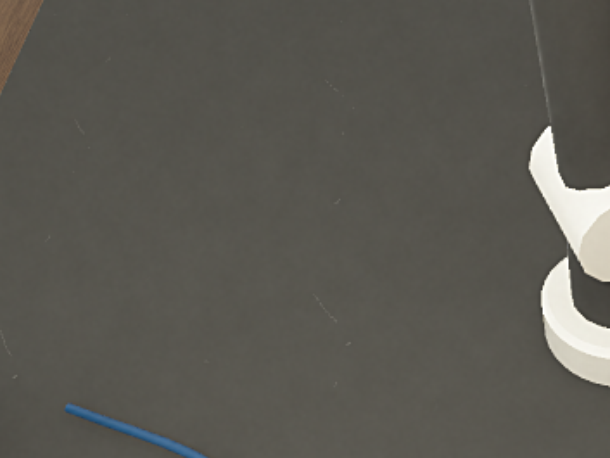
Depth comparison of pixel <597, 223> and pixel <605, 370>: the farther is pixel <605, 370>.
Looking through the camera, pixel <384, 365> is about 24.1 in away.
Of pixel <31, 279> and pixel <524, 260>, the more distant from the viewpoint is pixel <31, 279>.
